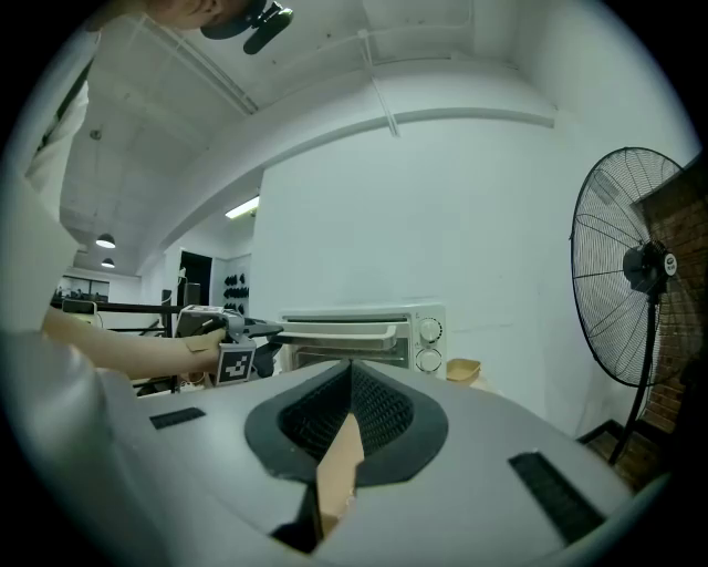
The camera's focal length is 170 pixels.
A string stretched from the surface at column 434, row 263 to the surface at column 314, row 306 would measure fifty-eight centimetres.
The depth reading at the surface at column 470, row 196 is sixty-three centimetres.
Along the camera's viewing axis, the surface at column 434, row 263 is sixty-six centimetres out.
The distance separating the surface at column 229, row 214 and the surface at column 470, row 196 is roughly three hundred eighty-five centimetres.
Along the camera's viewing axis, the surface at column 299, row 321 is forty-one centimetres out.
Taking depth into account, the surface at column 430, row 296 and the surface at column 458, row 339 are twenty-two centimetres apart.
